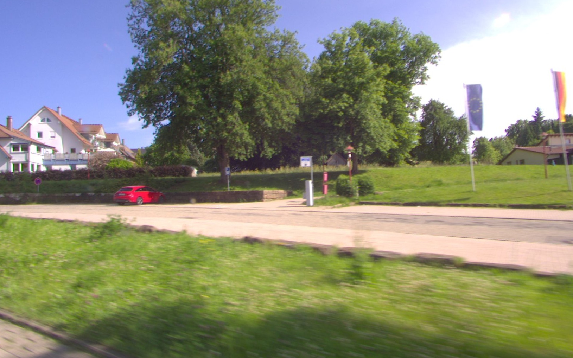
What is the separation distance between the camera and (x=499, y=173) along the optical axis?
35090mm

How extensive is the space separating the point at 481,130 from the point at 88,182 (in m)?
36.5

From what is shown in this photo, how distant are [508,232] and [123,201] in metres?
24.7

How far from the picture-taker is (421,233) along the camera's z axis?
35.4ft

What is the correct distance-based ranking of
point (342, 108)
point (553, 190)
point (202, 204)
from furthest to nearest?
point (342, 108)
point (202, 204)
point (553, 190)

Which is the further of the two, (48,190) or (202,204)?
(48,190)

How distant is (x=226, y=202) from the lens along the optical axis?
2848 cm

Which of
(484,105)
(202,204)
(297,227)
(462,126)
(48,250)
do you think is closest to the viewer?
(48,250)

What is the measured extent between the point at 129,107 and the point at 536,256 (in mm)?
32527

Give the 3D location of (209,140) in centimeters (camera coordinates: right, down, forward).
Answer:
(-614, -294, 2772)

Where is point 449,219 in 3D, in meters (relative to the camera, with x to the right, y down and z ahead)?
(7.01, 1.66, 14.56)

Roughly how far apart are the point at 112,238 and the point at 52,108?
2909 inches

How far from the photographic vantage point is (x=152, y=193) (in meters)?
27.9

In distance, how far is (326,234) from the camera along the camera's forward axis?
33.7 ft

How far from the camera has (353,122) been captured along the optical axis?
104 feet

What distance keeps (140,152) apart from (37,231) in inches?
2940

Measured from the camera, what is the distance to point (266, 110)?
27.7 meters

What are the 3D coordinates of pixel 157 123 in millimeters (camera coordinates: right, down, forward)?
(-11952, -4915, 32518)

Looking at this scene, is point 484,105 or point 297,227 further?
point 484,105

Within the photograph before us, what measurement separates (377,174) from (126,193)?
73.6 feet

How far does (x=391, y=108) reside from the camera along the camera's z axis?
4845cm

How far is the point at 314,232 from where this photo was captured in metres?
10.4

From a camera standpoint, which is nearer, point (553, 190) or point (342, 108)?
point (553, 190)
